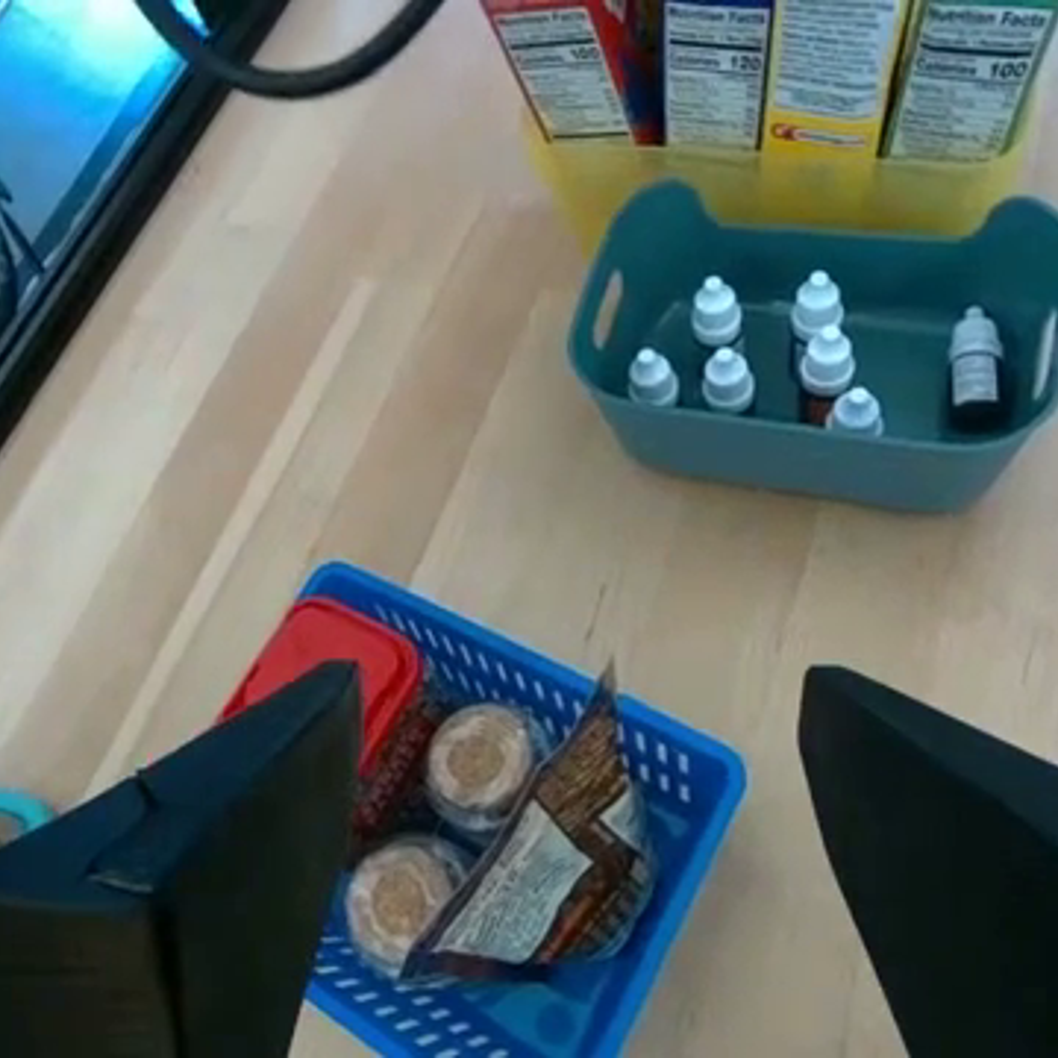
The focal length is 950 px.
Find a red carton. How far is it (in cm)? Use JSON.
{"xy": [571, 54], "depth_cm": 34.5}
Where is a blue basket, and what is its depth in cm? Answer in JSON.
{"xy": [545, 1012], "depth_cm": 28.8}
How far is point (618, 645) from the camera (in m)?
0.341
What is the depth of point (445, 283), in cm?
44.3
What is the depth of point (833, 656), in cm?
31.9
